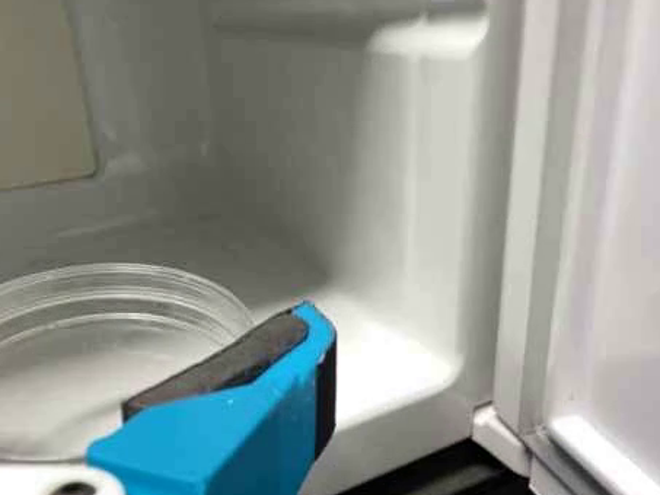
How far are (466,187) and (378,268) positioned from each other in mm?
83

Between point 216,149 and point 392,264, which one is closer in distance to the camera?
point 392,264

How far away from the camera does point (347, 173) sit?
33.2 centimetres

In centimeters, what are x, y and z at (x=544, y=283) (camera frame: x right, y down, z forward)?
(7.6, 1.3, 24.0)

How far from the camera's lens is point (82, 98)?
17.01 inches

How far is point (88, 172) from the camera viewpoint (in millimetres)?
449

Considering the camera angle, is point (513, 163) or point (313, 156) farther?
point (313, 156)

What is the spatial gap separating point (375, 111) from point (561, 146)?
0.103 metres

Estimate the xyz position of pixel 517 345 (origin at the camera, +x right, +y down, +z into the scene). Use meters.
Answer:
(0.074, 0.039, 0.263)

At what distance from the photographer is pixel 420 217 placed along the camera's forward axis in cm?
28.2

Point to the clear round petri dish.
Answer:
[72, 357]

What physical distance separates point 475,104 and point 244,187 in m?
0.245

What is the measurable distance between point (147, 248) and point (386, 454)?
241 millimetres

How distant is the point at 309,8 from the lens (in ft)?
1.104

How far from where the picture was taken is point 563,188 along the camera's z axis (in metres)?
0.218

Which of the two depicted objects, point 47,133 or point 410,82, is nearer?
point 410,82

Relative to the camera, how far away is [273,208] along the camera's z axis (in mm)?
424

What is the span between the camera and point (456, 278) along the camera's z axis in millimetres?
272

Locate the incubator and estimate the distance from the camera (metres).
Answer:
(379,347), 0.305 metres
